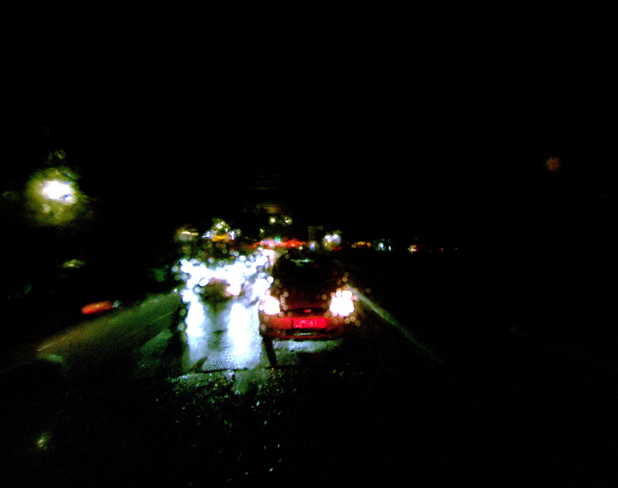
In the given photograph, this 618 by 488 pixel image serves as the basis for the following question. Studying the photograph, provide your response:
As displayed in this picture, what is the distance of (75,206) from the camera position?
38.9 feet

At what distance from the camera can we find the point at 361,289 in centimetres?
796

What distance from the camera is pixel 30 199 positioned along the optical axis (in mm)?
9883

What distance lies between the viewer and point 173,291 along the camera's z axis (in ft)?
14.0

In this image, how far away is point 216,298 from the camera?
26.3 feet

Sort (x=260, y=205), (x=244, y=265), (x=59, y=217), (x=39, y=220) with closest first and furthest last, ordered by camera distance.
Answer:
(x=244, y=265) → (x=39, y=220) → (x=59, y=217) → (x=260, y=205)

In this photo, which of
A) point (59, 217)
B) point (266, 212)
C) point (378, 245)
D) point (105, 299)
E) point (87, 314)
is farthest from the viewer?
point (378, 245)

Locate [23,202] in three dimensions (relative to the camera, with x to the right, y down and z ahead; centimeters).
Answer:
(-1204, -177, 959)

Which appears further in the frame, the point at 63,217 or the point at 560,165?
the point at 63,217

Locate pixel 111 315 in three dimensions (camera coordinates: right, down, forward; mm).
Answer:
(-2399, 870, 2730)

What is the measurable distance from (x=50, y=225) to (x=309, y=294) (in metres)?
13.9

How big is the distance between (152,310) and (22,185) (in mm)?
12013

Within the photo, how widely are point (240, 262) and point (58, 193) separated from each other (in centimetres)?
962

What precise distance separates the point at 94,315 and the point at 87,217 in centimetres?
1418

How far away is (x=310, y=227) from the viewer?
41.9 metres

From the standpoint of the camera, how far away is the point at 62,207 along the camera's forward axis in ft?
36.7

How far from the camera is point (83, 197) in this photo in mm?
12307

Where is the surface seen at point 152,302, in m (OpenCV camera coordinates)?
(-2.48, 0.93, 3.56)

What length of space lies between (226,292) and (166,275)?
4.06 metres

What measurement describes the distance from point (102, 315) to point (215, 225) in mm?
68371

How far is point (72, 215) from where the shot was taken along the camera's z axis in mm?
11655

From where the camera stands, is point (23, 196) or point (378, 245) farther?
point (378, 245)
